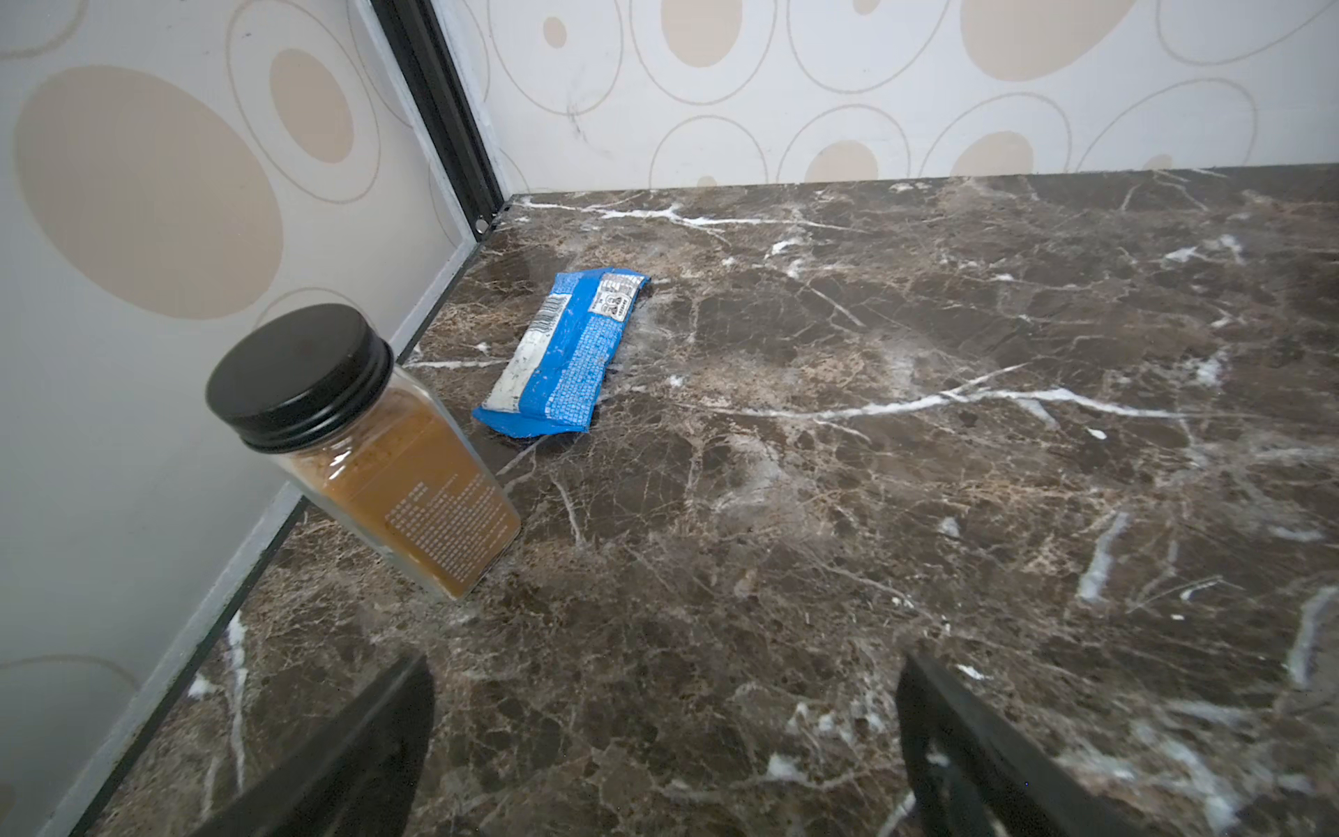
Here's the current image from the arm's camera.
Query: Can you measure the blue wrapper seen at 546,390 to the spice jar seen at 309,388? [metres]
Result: 0.124
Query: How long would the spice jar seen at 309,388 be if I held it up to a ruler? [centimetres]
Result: 10.6
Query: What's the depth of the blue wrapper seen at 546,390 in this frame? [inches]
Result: 9.4
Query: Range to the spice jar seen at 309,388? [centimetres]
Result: 11.9
